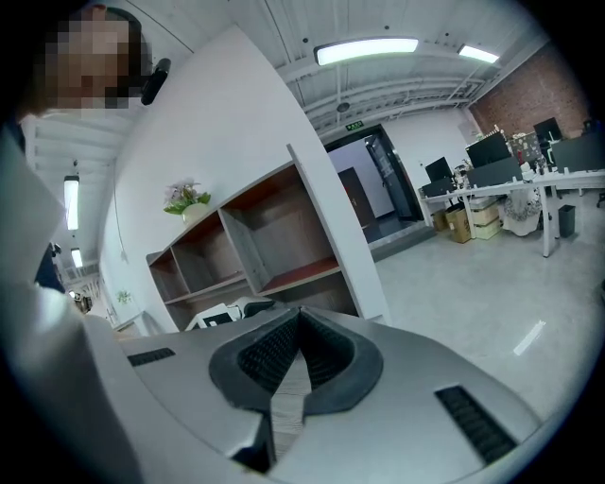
Query: Depth to pixel (392, 185), please. Measure in cm. Leave out the unit.
Result: 318
Query: How far into the scene is pixel (371, 216), counting from the camera in cm? Leave out the unit.
Result: 358
Query: Say the depth of pixel (191, 247). Measure in cm. Leave out the unit.
Result: 54
Query: Guess how far pixel (416, 195) is from the lens. Measure in cm. Leave out the unit.
Result: 268
Query: Estimate how far from the lens pixel (415, 185) is. Measure in cm. Leave out the unit.
Result: 265
Query: Give me the depth of pixel (376, 176). Measure in cm. Leave out the unit.
Result: 341
